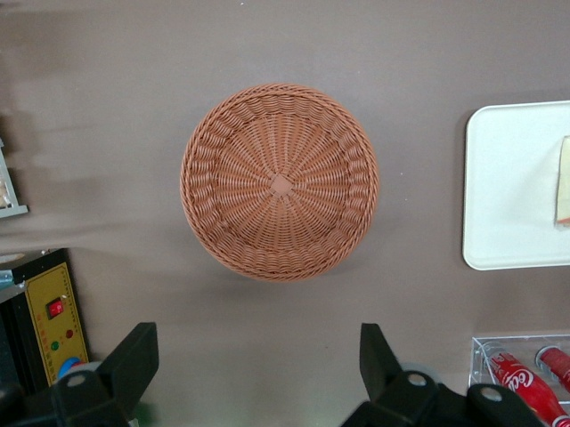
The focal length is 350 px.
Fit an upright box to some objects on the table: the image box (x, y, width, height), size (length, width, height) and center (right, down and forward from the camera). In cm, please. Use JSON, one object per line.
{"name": "round wicker basket", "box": [181, 84, 198, 197], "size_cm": [28.1, 28.0, 5.5], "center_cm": [-0.8, -4.3, 53.6]}

